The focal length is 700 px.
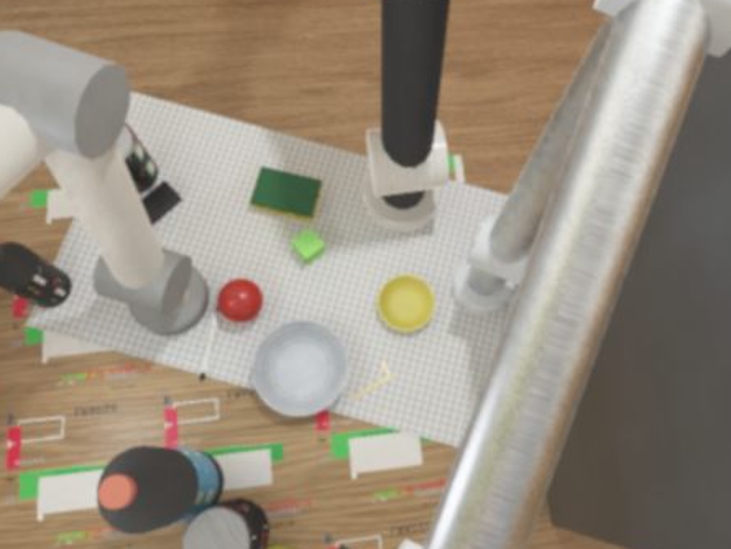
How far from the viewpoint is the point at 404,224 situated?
105.3 centimetres

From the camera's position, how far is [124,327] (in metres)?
1.045

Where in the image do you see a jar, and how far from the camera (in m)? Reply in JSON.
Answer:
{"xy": [225, 538], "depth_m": 0.833}

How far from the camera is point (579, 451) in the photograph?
1349 millimetres

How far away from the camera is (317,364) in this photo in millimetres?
1028

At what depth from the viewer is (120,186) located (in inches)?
27.67

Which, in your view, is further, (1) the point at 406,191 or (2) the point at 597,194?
(1) the point at 406,191

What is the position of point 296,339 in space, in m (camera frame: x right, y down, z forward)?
(-0.099, 0.093, 1.034)

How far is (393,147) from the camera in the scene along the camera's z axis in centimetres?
88.5

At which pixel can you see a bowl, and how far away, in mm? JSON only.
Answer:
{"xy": [406, 303], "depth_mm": 1051}

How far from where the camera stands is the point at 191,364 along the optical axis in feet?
3.385

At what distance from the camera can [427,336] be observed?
1.043m

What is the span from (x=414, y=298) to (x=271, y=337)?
21.6 centimetres

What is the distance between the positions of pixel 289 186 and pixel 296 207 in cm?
3.6

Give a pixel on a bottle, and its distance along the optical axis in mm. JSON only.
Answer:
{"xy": [156, 487], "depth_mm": 736}

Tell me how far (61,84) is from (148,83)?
4.720ft

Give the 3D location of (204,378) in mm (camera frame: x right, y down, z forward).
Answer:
(-226, 147, 1022)

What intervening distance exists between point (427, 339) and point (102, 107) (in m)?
0.594
